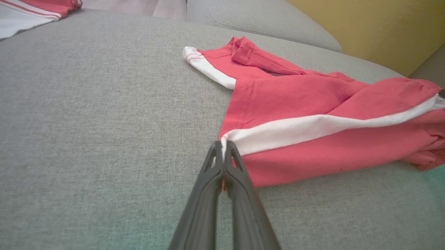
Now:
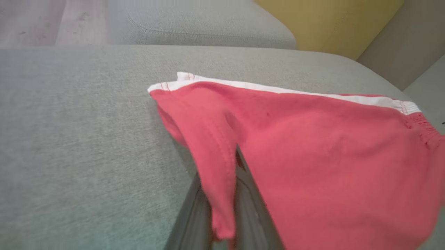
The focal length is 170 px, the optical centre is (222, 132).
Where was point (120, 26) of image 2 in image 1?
[202, 21]
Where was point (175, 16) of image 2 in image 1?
[242, 17]
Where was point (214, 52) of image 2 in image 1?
[268, 36]
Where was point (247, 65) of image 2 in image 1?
[290, 45]
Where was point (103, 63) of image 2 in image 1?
[201, 27]
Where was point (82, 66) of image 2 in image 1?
[191, 26]
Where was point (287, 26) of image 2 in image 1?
[337, 39]
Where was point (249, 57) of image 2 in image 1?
[293, 43]
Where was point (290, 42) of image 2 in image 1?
[336, 51]
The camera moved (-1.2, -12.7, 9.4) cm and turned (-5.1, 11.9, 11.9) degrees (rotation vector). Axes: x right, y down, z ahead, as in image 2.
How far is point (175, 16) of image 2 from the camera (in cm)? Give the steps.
Match in image 1: (242, 17)
Lens distortion: small
Corrected for the turn = (242, 17) rotated by (5.1, -11.9, -11.9) degrees = (179, -6)
Disparity in y = -6 − 16 = -22 px
Pixels from centre = -6 − 132 = -138 px
Depth = (focal length × move down − pixels from centre × move ahead) / disparity = (170 × (-12.7) − (-138) × 9.4) / (-22) = (-2159 − (-1297.2)) / (-22) = -861.8 / (-22) = 39.2 cm
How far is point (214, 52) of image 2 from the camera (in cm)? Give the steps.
Match in image 1: (268, 36)
Lens distortion: small
Corrected for the turn = (268, 36) rotated by (5.1, -11.9, -11.9) degrees = (211, 13)
Disparity in y = 13 − 52 = -39 px
Pixels from centre = 13 − 132 = -119 px
Depth = (focal length × move down − pixels from centre × move ahead) / disparity = (170 × (-12.7) − (-119) × 9.4) / (-39) = (-2159 − (-1118.6)) / (-39) = -1040.4 / (-39) = 26.7 cm
